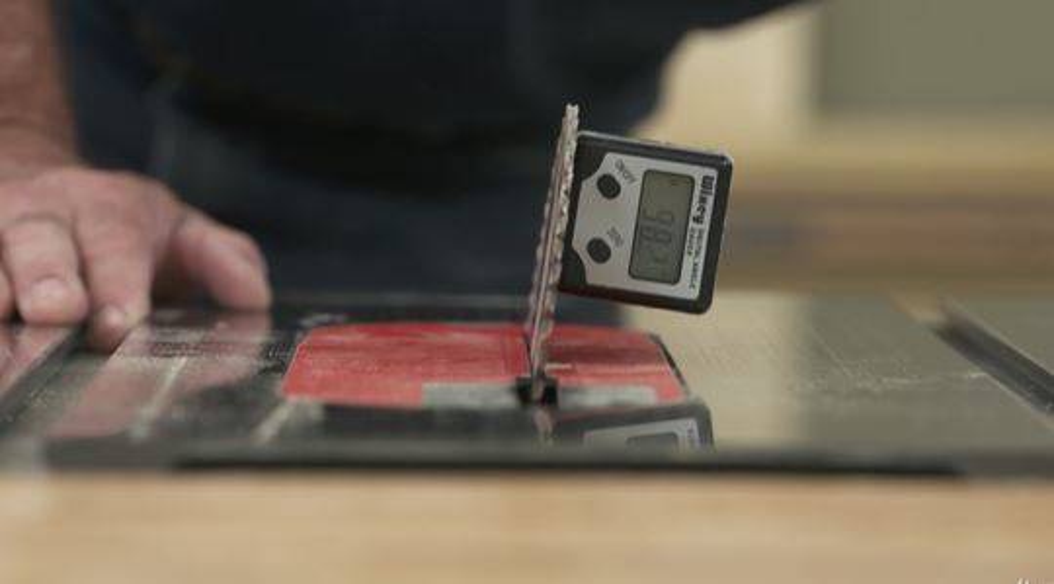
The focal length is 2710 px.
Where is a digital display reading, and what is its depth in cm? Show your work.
Location: (662, 227)
Edges: (652, 280), (670, 172)
Size in the image = √((670 - 652)² + (280 - 172)²) = 109 px
Actual size ≈ 3.4 cm
Distance = focal length × actual size / size in the image = 2710 × 3.4 / 109 = 84.5 cm
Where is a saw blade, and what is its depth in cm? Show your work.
Location: (551, 256)
Edges: (531, 397), (570, 108)
Size in the image = √((570 - 531)² + (397 - 108)²) = 292 px
Actual size ≈ 8.9 cm
Distance = focal length × actual size / size in the image = 2710 × 8.9 / 292 = 82.6 cm
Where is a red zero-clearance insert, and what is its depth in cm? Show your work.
Location: (467, 362)
Edges: (291, 366), (666, 362)
Size in the image = √((666 - 291)² + (366 - 362)²) = 375 px
Actual size ≈ 11.8 cm
Distance = focal length × actual size / size in the image = 2710 × 11.8 / 375 = 85.3 cm
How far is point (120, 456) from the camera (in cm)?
71.8
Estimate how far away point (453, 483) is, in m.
0.704
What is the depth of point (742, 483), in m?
0.711
